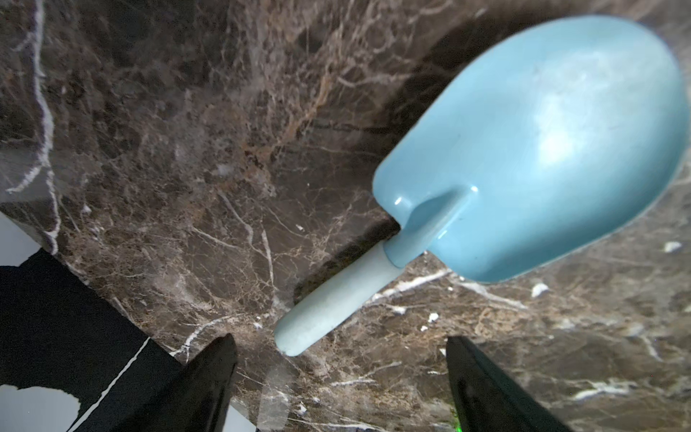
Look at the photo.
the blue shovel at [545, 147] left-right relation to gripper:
right
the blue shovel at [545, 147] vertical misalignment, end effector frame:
up: 7 cm
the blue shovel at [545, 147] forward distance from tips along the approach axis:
2 cm
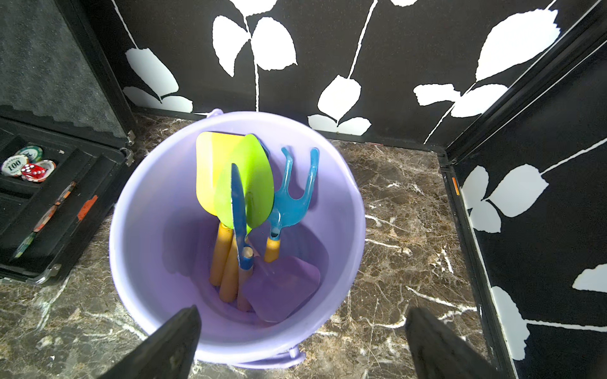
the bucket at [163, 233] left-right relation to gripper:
left
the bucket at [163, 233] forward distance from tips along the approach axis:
11 cm
